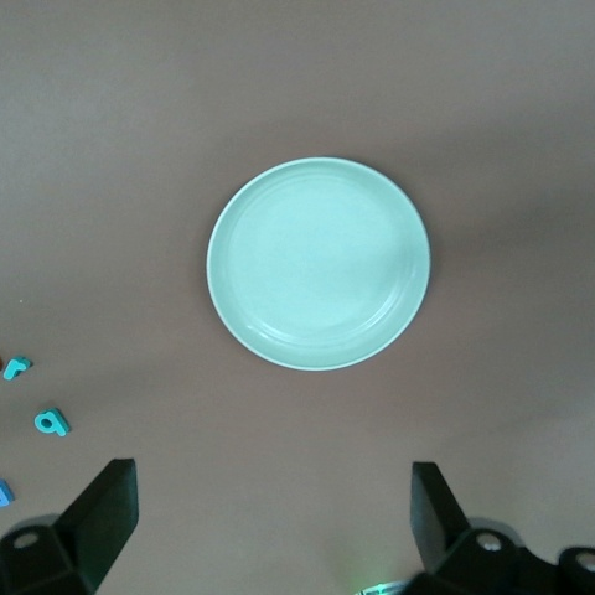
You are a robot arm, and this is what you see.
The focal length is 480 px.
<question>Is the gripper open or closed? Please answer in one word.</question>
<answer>Open</answer>
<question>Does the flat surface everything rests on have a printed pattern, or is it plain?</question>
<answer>Plain, with no printed pattern</answer>
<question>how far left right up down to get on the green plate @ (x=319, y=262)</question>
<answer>right: 0.022 meters, up: 0.061 meters</answer>
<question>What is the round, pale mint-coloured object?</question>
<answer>A plate</answer>
